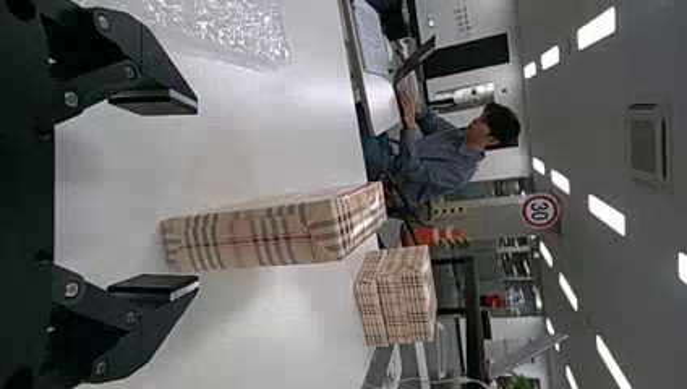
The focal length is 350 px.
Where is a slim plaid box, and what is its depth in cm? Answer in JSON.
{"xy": [268, 234], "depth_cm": 17.1}
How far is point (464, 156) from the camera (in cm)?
178.8
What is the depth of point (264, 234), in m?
0.171
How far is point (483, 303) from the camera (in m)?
1.719
